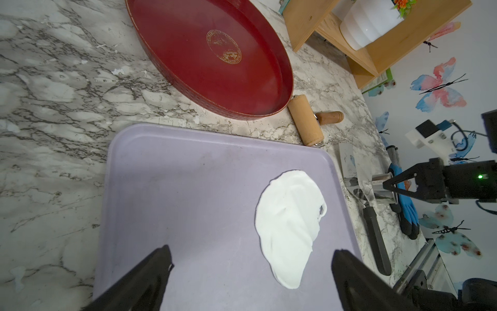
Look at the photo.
Prompt: Tell me the coordinates of the dough in the camera's frame of reference, where the axes are x right, y down, z forward, in cm.
Response: (6.4, 7.8, 27.8)

